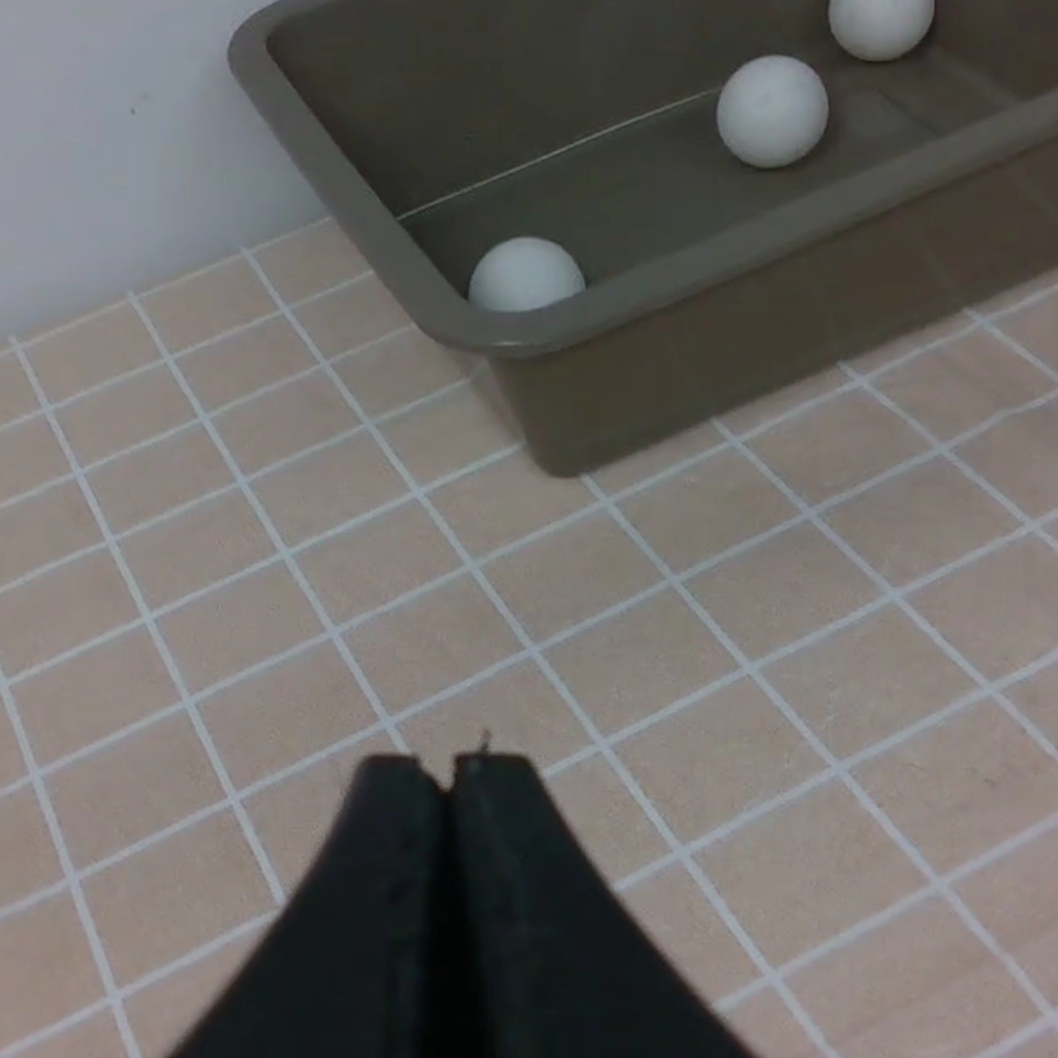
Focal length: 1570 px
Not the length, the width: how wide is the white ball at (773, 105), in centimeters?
4.0 centimeters
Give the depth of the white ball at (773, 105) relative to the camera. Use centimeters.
57.2 centimeters
